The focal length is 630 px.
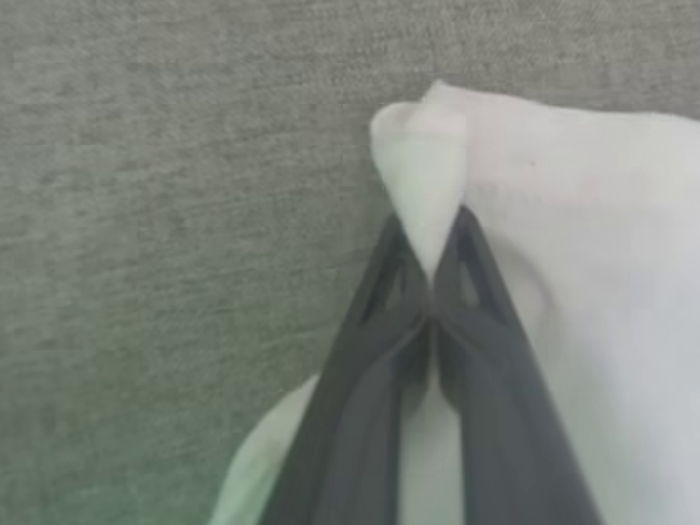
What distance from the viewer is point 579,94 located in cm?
12.4

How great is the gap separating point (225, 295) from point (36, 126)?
0.045 meters

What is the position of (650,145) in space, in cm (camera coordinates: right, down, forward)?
(6.3, -2.4, 12.4)

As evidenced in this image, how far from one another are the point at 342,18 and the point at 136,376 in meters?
0.076

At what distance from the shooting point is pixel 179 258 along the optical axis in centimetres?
12.2

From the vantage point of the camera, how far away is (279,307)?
4.84 inches

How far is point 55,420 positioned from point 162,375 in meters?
0.019

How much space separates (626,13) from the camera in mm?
125

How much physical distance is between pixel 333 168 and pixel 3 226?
58mm

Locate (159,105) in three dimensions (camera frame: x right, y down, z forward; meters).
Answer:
(-0.035, -0.029, 0.122)

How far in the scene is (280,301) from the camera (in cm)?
12.3

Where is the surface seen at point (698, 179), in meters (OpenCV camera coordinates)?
(0.073, -0.017, 0.123)

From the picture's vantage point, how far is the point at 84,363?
0.122 metres

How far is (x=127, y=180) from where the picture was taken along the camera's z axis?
0.399 feet

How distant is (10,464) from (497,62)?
114 mm

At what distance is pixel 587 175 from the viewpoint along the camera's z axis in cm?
12.4

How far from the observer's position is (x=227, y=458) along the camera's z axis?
124 mm

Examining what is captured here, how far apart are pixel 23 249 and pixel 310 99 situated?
56 mm
